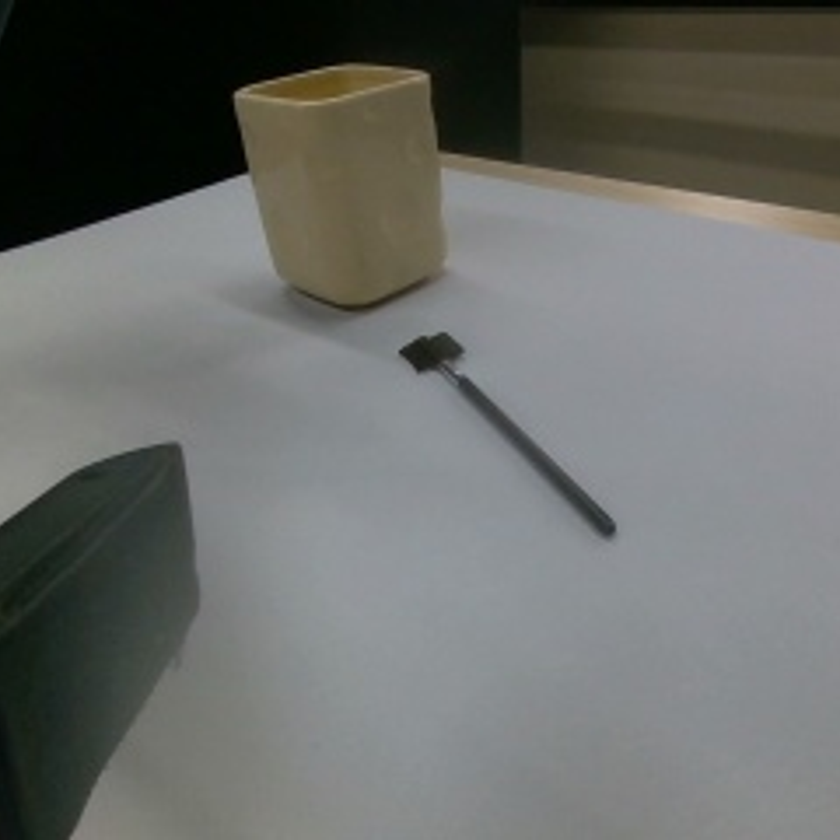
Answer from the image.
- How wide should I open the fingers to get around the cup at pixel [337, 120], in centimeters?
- 9.8 cm.
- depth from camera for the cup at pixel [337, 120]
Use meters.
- 0.358 m.
